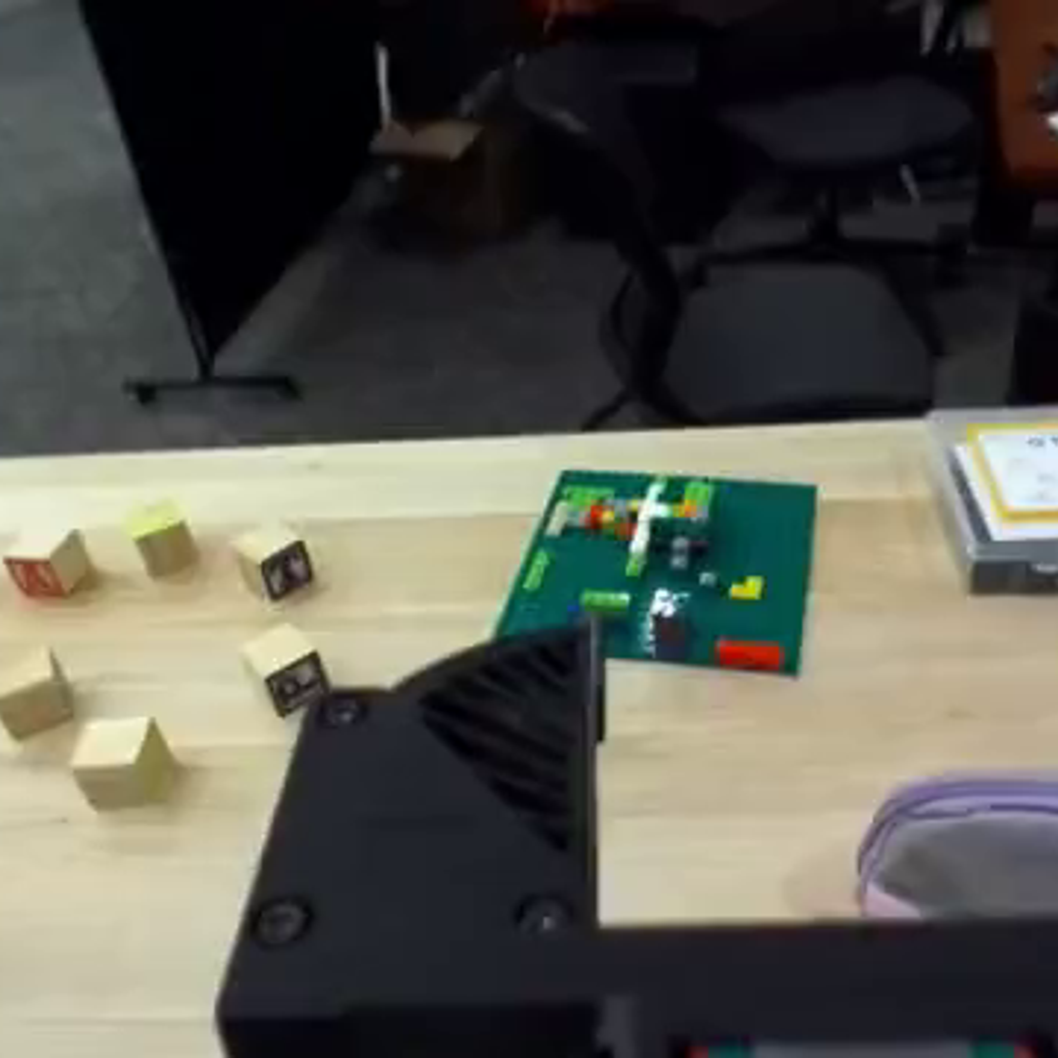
is the green board over 20 centimeters wide
(yes/no)
Answer:
No.
Work out how far the green board is from the camera's viewpoint.
Answer:
The scene depth at the green board is 59.9 centimeters.
